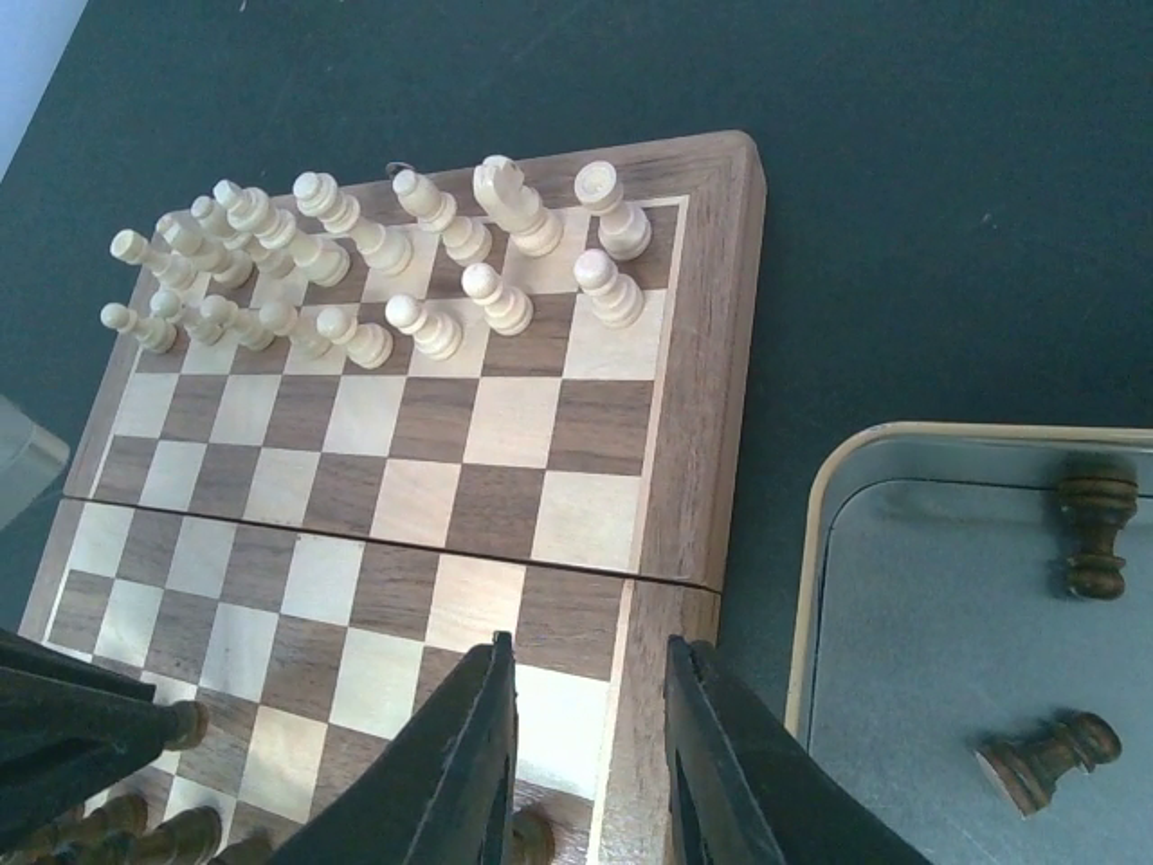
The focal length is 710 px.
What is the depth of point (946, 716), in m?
0.17
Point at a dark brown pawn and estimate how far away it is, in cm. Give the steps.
Location: (1027, 770)
Opposite edges: (998, 787), (1100, 718)
Apparent size = √((1100 − 998)² + (787 − 718)²) = 123 px
Actual size ≈ 2.8 cm
Depth = focal length × actual size ÷ apparent size = 710 × 2.8 ÷ 123 = 16.2 cm
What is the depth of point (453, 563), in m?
0.22
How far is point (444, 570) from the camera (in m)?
0.22
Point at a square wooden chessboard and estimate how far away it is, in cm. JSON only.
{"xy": [290, 532], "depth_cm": 24.9}
